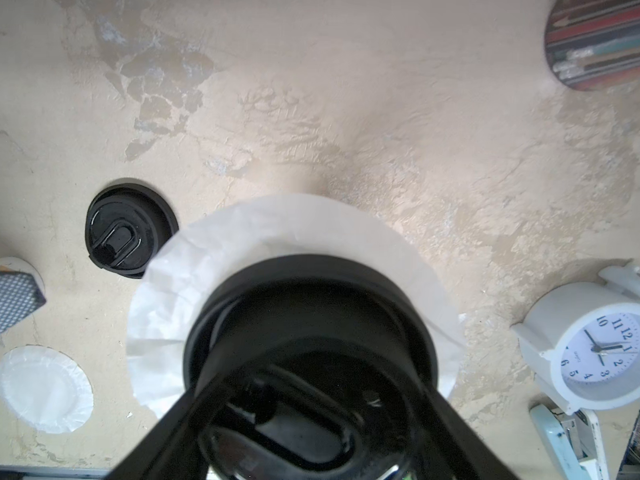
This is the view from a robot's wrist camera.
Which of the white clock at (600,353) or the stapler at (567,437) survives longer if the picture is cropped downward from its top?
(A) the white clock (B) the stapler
(B)
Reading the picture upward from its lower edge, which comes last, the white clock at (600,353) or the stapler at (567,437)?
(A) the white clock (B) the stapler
(A)
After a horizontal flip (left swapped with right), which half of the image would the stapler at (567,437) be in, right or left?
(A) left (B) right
(A)
